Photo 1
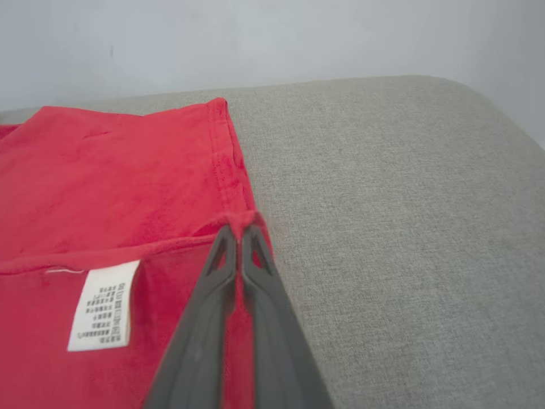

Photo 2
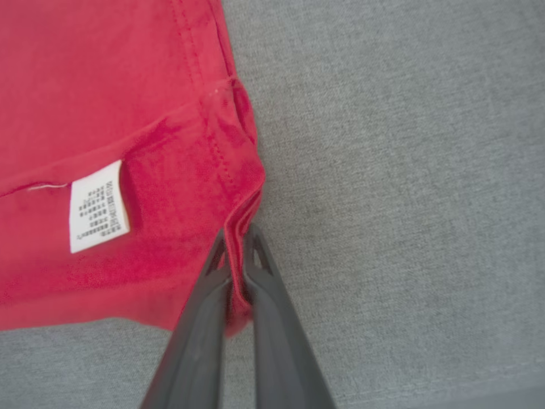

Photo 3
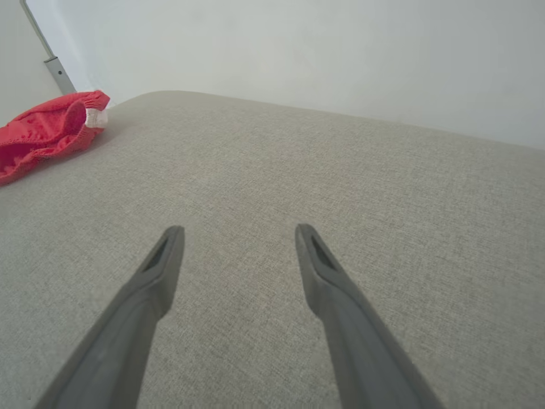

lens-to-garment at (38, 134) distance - 37.5 cm
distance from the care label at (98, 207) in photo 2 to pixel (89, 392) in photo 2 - 9.2 cm
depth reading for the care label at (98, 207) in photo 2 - 11.0 cm
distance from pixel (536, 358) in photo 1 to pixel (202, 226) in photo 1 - 19.9 cm
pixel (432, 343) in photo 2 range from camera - 11.1 cm
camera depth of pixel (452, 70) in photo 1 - 51.5 cm
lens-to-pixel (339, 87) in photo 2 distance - 12.3 cm
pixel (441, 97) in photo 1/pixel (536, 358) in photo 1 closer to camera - pixel (536, 358) in photo 1
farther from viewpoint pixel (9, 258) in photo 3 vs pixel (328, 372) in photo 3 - pixel (9, 258) in photo 3
